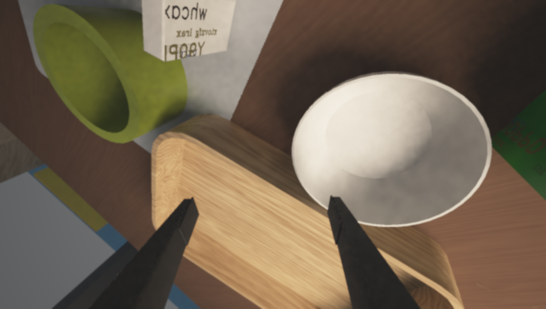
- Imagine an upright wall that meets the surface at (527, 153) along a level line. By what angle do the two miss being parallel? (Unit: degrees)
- approx. 0°
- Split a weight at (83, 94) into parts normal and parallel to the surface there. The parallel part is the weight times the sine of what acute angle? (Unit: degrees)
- approx. 90°
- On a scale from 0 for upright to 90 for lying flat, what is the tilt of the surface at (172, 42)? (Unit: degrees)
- approx. 0°
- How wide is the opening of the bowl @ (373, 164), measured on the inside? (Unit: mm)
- approx. 91mm
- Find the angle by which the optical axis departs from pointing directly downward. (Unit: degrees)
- approx. 38°
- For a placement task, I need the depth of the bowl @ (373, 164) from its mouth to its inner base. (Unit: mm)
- approx. 31mm
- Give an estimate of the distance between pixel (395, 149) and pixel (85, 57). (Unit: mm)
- approx. 252mm
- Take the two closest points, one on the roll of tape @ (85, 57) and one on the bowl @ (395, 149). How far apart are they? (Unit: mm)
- approx. 106mm
